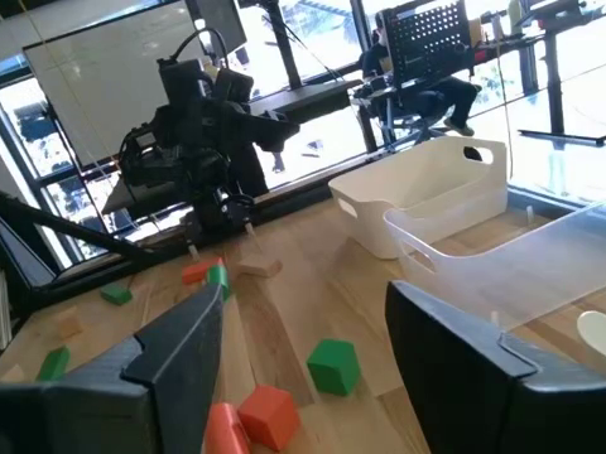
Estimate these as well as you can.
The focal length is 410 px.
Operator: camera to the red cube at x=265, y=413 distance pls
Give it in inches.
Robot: Approx. 11.6 inches.
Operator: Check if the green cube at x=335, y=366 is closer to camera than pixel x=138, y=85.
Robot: Yes.
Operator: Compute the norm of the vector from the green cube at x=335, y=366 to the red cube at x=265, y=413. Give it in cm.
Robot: Approx. 6.3 centimetres.
